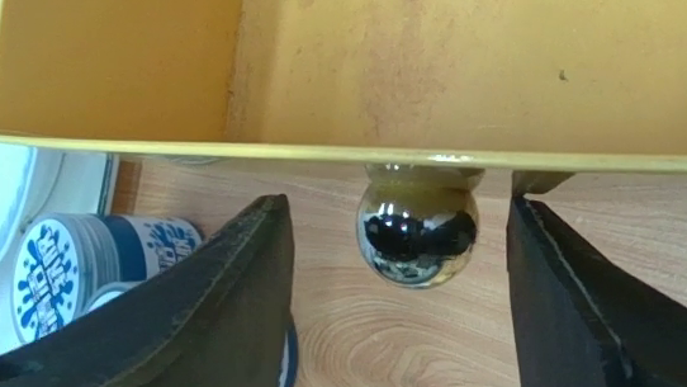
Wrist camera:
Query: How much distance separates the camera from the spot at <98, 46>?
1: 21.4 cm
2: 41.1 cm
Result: 1
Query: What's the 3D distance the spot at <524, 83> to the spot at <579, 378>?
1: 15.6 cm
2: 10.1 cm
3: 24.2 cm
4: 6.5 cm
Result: 2
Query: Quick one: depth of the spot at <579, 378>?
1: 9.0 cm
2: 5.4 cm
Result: 1
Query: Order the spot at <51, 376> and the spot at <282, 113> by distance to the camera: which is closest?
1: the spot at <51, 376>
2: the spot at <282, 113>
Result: 1
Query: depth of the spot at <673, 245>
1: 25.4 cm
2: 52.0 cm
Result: 1
